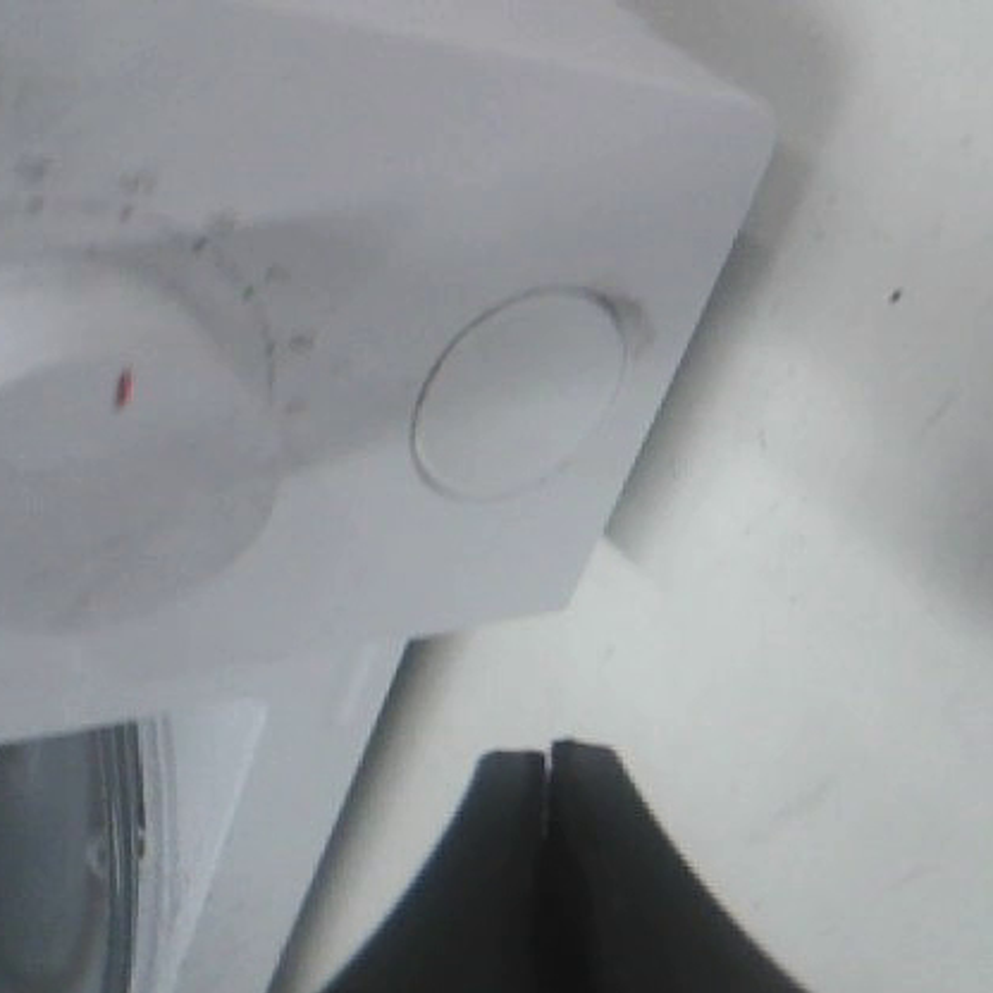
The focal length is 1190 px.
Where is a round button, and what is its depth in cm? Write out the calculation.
Pixel: (521, 395)
Endpoints: (418, 469), (617, 320)
Size in the image = √((617 - 418)² + (469 - 320)²) = 249 px
Actual size ≈ 3.5 cm
Depth = focal length · actual size / size in the image = 1190 · 3.5 / 249 = 16.7 cm
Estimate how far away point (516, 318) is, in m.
0.156
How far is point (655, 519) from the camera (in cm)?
21.4
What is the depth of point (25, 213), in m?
0.112
